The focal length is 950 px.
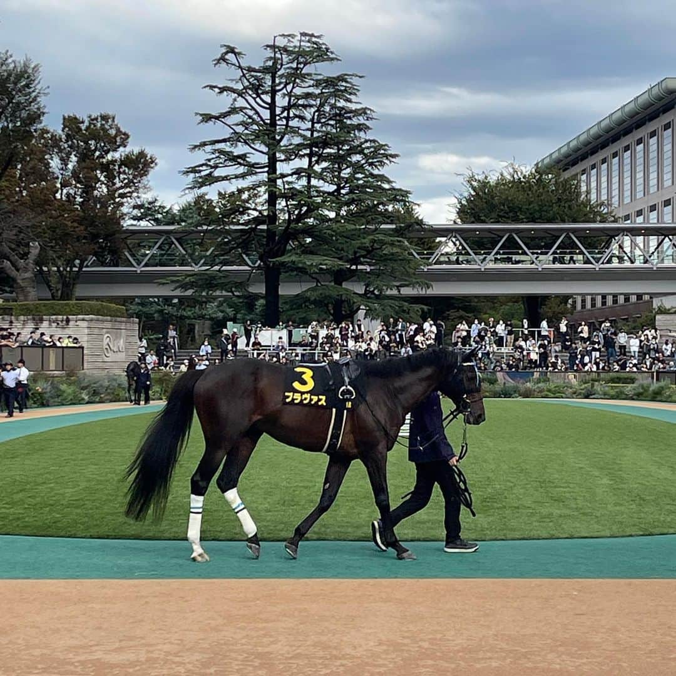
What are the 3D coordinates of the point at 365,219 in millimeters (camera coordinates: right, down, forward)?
(1416, -6031, 48125)

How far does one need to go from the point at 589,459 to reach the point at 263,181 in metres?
33.7

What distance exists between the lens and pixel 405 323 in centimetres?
4422

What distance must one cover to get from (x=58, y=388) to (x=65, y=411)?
3695mm

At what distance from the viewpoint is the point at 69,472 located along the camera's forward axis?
536 inches

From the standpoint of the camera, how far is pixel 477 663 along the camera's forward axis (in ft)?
16.4

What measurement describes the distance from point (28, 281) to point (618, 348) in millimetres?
29327

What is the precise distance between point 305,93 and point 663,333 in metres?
23.9

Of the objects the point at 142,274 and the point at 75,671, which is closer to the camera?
the point at 75,671

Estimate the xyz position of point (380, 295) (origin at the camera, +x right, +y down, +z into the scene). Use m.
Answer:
(2.21, -2.24, 49.50)

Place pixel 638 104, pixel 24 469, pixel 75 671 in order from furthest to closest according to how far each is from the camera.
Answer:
pixel 638 104, pixel 24 469, pixel 75 671

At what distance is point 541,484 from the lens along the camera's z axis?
1259cm

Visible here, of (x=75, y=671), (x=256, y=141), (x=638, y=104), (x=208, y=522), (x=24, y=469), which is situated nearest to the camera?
(x=75, y=671)

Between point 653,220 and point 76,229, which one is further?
point 653,220

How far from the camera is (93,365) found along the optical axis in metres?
38.1

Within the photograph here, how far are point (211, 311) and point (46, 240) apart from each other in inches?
528

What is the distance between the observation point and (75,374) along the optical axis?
34.3 meters

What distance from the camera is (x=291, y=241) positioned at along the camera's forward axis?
166 feet

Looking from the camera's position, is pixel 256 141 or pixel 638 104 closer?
pixel 256 141

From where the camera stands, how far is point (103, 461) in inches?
588

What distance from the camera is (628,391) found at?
3481cm

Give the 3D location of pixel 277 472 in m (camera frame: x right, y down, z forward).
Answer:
(-0.87, 1.94, 13.69)

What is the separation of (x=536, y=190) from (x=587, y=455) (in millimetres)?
56278
